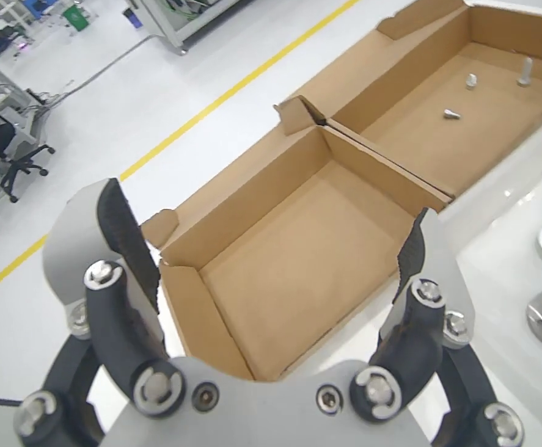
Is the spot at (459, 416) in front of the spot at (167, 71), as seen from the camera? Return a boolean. true
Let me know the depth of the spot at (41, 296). 1.7 meters
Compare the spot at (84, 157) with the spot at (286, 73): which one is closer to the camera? the spot at (286, 73)
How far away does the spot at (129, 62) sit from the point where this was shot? 3.2 meters
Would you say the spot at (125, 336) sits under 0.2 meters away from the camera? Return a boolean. true
